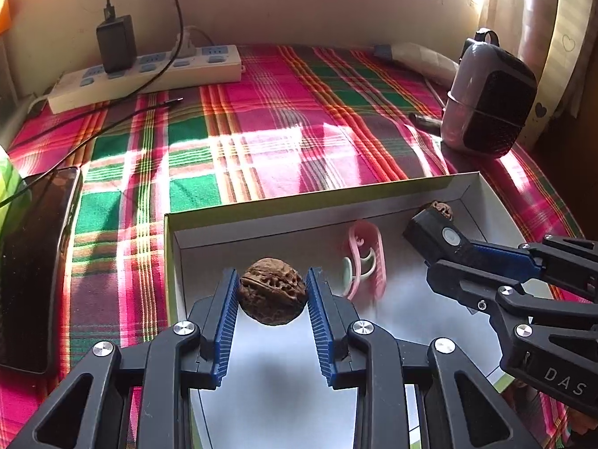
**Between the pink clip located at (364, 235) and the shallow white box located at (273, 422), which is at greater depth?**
the pink clip

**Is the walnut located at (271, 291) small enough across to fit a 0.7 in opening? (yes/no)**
no

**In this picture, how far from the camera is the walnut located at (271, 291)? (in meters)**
approximately 0.105 m

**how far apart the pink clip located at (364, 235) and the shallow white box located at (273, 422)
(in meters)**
approximately 0.117 m

